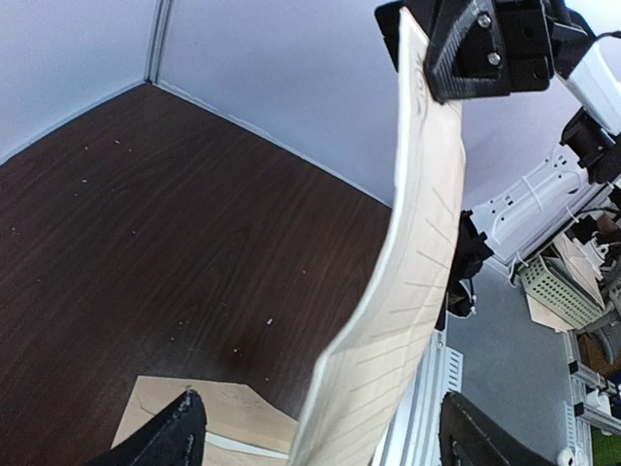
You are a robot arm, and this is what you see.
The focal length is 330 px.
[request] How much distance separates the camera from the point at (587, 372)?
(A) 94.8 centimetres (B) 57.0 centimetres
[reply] B
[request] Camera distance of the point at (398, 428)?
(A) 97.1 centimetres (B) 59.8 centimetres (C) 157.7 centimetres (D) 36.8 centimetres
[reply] D
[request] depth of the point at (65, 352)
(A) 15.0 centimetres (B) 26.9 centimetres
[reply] B
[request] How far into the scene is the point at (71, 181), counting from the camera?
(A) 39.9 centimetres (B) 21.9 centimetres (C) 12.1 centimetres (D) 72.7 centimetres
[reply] A
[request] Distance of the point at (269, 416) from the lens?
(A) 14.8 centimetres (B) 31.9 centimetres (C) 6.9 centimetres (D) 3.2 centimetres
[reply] B
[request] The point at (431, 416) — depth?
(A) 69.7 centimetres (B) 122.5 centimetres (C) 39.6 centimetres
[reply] C
